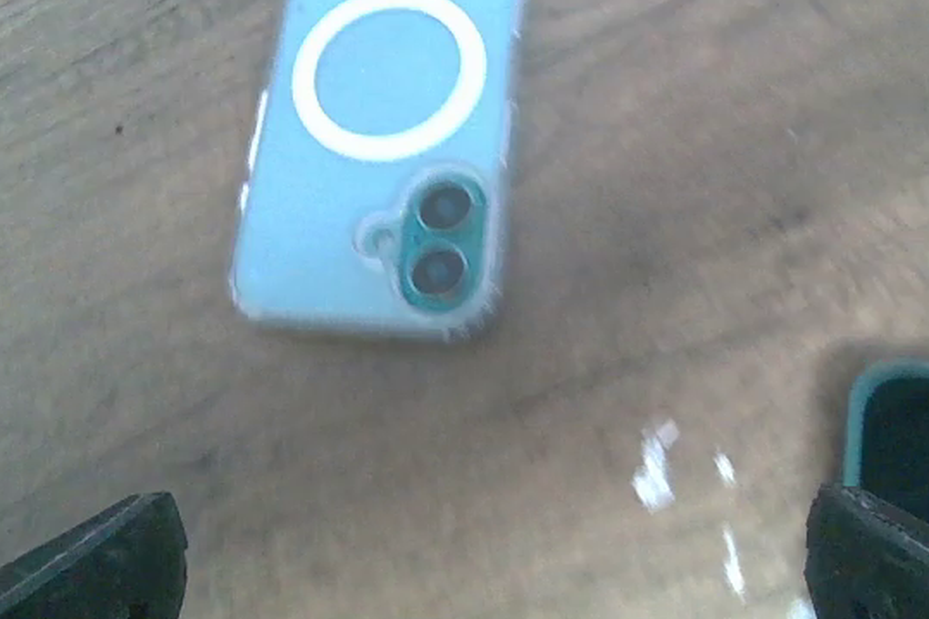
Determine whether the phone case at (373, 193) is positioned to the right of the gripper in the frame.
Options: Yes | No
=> No
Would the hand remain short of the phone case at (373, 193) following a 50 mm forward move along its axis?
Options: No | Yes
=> Yes
